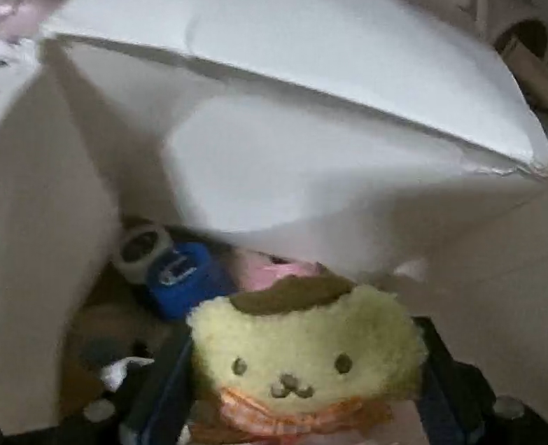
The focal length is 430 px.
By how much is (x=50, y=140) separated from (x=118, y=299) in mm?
87

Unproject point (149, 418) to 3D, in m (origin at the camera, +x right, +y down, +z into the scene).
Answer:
(-0.025, 0.038, 0.076)

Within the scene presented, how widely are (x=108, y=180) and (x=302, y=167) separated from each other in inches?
3.05

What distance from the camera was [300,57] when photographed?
0.098 metres

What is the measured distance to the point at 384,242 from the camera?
0.515 ft

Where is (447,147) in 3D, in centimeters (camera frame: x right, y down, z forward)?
(4.4, -1.9, 10.3)

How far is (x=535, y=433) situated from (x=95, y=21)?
0.447ft

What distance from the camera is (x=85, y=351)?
0.163m

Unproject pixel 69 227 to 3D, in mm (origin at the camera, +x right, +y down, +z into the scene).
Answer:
(-70, 2, 135)

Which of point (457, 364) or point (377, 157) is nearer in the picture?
point (457, 364)

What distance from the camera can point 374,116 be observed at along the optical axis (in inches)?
3.99

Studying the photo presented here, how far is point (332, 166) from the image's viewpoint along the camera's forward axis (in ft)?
0.413

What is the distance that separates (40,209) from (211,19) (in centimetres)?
7.5

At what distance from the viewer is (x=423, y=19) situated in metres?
0.127

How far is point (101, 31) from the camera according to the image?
0.311ft

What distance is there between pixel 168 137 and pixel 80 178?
0.034 metres

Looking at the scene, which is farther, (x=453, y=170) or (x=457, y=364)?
(x=453, y=170)

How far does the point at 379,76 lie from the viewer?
0.099 metres

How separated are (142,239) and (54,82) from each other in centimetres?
9.2

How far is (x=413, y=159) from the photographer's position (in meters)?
0.112

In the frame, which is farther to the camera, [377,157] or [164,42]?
[377,157]
